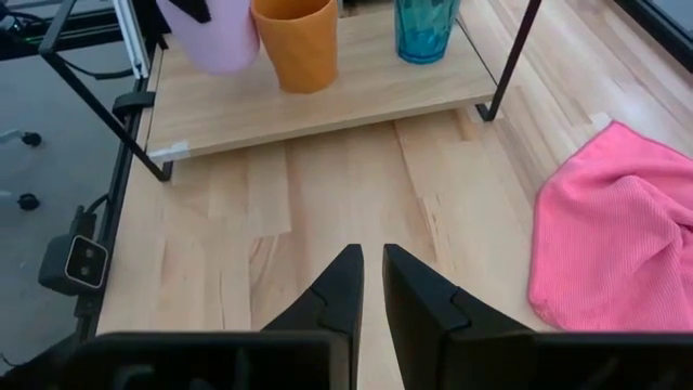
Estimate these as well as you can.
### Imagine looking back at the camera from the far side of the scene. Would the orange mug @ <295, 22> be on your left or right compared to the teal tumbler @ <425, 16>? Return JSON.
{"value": "right"}

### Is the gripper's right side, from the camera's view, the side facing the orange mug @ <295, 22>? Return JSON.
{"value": "no"}

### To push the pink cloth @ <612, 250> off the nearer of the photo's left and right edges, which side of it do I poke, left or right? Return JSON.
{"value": "left"}

